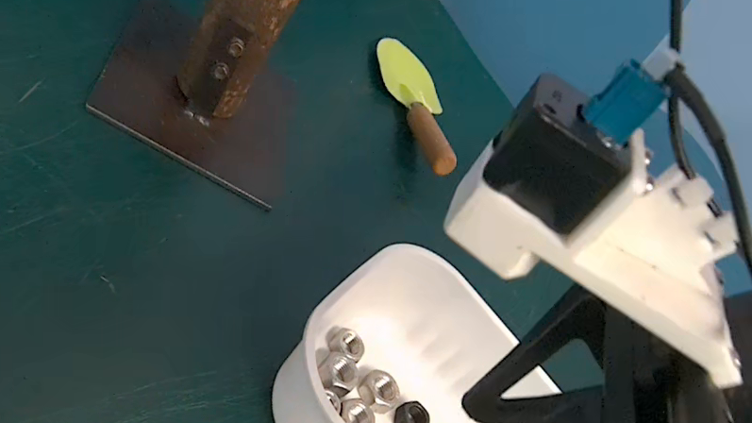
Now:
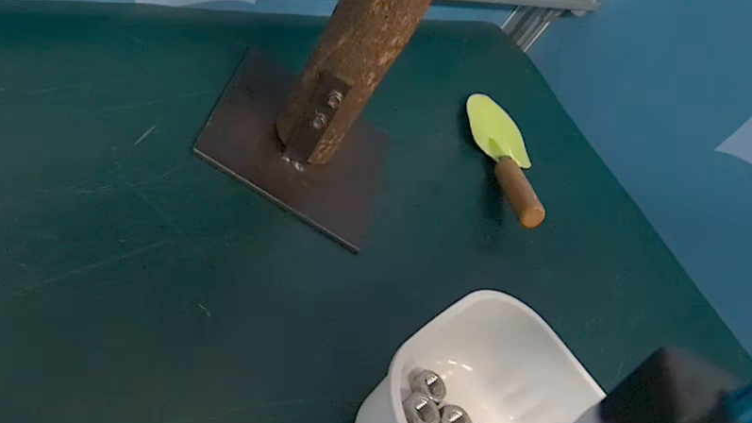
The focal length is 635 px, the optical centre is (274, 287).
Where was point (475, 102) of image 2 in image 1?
[384, 47]
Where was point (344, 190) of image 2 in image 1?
[254, 144]
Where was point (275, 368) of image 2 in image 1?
[186, 338]
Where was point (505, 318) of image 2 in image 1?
[420, 270]
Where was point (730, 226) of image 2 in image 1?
hidden
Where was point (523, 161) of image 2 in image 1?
[434, 107]
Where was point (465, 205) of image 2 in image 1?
[378, 155]
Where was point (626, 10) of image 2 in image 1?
out of view
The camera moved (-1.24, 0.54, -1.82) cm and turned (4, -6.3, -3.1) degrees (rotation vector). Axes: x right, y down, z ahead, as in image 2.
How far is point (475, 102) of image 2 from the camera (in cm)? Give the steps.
Same point in image 1: (384, 47)
Lens distortion: small, but non-square pixels can throw off triangulation
Depth by eye ≈ 60.5 cm
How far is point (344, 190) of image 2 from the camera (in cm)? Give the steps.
Same point in image 1: (254, 144)
Lens distortion: small, but non-square pixels can throw off triangulation
Depth by eye ≈ 47.3 cm
